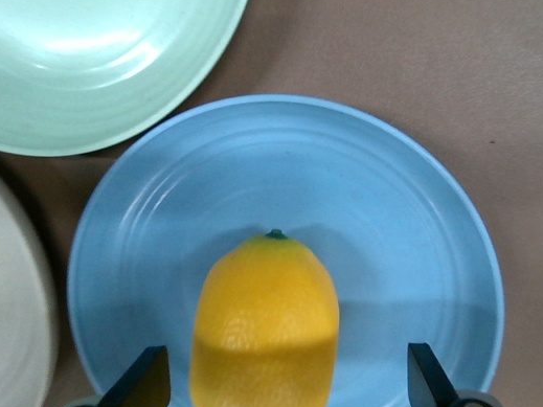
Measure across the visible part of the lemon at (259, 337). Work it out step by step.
True span ≈ 5.5 cm
Edge pixels: (193, 330), (337, 347)
Span in the image = sqrt((337 - 193)^2 + (347 - 330)^2) = 145 px
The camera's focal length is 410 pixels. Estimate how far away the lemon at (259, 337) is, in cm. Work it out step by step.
Depth = focal length * true span / span in the image = 410 * 5.5 / 145 = 15.6 cm
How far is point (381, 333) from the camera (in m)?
0.193
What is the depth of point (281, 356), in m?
0.144
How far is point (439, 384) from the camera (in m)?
0.118
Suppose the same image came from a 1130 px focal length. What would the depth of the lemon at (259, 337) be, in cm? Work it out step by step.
Depth = focal length * true span / span in the image = 1130 * 5.5 / 145 = 42.9 cm
